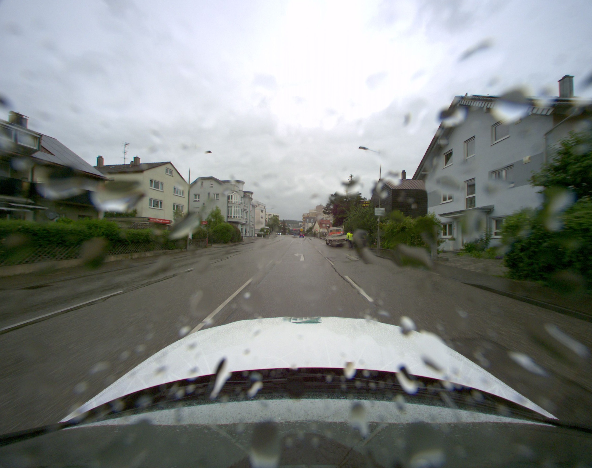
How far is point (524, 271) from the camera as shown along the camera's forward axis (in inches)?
250

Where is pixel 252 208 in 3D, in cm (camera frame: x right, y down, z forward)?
(-1398, -692, 6445)

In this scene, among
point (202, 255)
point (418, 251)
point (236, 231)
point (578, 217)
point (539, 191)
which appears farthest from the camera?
point (236, 231)

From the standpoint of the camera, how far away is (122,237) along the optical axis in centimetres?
1245

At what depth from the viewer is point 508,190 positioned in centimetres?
1266

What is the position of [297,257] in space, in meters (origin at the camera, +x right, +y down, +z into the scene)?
(-0.20, 1.56, 14.29)

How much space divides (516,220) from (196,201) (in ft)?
160

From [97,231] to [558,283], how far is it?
1717 centimetres

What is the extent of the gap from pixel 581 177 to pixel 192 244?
23.1m

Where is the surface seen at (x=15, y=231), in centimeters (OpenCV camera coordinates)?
(-1000, -5, 779)

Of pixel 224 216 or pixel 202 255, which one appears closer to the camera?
pixel 202 255

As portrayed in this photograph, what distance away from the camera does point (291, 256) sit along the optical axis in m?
14.8

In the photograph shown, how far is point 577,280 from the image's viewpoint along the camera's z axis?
5.18 meters

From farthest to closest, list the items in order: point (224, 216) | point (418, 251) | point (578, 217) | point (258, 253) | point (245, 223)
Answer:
point (245, 223) → point (224, 216) → point (258, 253) → point (418, 251) → point (578, 217)

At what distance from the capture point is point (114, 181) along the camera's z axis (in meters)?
30.3

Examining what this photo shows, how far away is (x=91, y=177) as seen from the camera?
68.0 feet

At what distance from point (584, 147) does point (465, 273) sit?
4.41 meters

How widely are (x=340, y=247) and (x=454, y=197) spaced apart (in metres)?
10.6

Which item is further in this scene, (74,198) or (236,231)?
(236,231)

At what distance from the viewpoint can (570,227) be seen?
490 cm

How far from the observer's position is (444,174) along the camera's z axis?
18.2 m

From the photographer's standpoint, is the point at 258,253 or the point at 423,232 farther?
the point at 258,253

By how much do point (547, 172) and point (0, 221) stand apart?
17.3 meters
